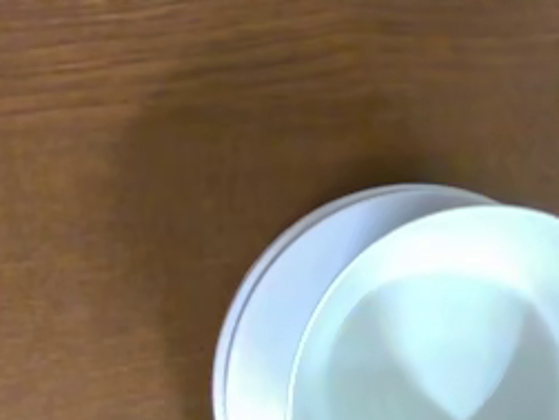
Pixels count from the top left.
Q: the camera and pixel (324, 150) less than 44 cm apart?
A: yes
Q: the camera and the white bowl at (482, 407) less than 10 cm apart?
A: no
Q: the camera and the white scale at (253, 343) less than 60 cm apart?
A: yes
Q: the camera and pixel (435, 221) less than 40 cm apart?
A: yes
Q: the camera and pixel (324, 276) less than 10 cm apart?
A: no
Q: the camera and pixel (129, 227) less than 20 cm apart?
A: no
